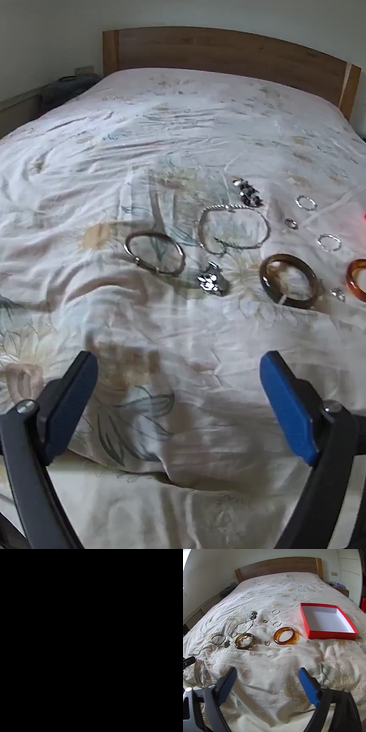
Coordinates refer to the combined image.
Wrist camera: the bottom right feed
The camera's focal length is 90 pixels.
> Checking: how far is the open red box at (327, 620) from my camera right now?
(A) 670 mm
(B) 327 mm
(B) 327 mm
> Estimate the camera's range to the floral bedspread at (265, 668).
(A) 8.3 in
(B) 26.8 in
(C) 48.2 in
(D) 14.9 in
(A) 8.3 in
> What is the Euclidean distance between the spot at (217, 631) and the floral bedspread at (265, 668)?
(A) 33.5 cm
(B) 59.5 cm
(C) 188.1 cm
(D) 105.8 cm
(A) 33.5 cm
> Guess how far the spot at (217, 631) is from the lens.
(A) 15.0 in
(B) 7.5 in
(A) 15.0 in
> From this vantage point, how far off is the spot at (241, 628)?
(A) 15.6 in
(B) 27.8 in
(A) 15.6 in
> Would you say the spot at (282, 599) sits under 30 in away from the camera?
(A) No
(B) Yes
(B) Yes
